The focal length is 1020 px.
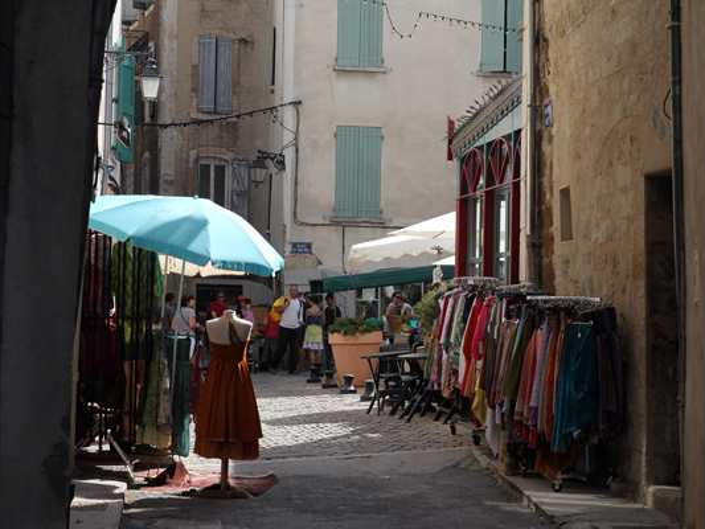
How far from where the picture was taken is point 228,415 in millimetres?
8087

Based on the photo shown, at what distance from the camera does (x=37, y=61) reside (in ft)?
15.9

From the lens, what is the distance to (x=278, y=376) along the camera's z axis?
808 inches

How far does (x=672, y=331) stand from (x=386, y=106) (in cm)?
1663

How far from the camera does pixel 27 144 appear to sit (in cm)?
480

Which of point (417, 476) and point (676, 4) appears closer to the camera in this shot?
point (676, 4)

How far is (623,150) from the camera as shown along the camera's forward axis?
7831 mm

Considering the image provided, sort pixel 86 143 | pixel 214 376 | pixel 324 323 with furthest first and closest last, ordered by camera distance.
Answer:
pixel 324 323, pixel 214 376, pixel 86 143

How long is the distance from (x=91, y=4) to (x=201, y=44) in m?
22.6

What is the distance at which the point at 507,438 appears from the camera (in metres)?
8.55

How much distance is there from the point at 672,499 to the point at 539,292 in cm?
283

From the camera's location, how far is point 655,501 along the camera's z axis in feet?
23.3

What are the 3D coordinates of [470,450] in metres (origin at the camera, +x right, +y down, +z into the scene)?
(1.20, 1.90, 10.38)

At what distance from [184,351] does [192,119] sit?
18.8m

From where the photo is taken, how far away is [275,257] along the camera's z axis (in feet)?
29.9

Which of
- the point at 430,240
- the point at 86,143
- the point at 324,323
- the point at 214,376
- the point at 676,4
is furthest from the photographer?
the point at 324,323

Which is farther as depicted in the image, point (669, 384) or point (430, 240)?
point (430, 240)

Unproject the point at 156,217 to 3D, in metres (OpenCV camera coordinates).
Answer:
(-1.67, -0.40, 8.68)

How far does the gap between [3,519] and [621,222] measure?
508 cm

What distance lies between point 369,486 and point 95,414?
253 centimetres

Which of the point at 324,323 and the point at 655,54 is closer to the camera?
the point at 655,54

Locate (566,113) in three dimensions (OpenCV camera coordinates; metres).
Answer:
(1.96, -1.38, 9.29)

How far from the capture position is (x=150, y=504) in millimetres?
7696
